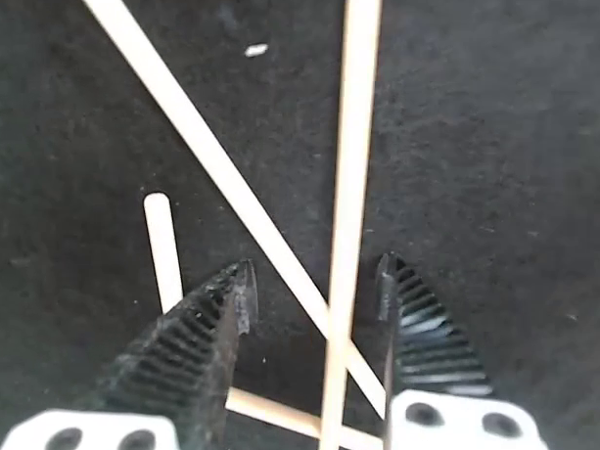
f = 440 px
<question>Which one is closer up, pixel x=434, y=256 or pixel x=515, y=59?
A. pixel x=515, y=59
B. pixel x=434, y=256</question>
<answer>A</answer>
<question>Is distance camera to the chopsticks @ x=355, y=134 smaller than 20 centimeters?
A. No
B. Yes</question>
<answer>B</answer>
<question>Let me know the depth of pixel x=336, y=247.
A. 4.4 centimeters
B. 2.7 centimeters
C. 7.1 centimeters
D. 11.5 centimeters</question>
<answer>D</answer>
